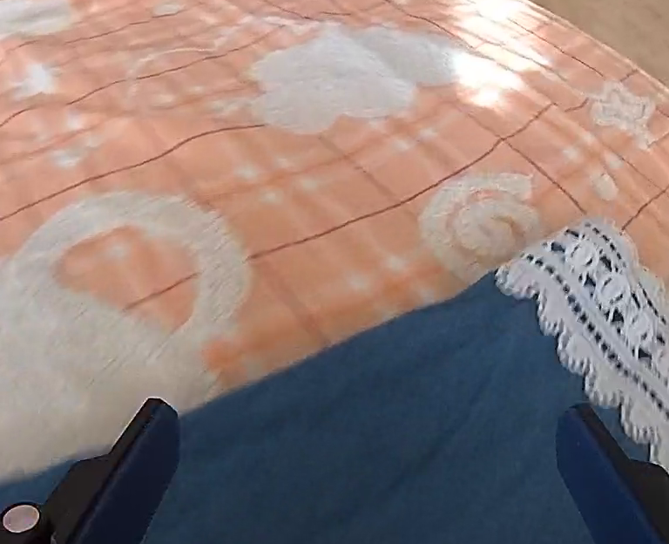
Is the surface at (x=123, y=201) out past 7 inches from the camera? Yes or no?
Yes.
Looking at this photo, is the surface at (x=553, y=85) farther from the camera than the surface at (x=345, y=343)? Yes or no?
Yes.
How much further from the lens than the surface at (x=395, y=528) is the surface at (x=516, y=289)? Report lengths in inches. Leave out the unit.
1.6
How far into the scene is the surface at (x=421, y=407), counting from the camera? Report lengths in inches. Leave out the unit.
7.0
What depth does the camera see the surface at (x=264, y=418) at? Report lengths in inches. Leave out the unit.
6.9
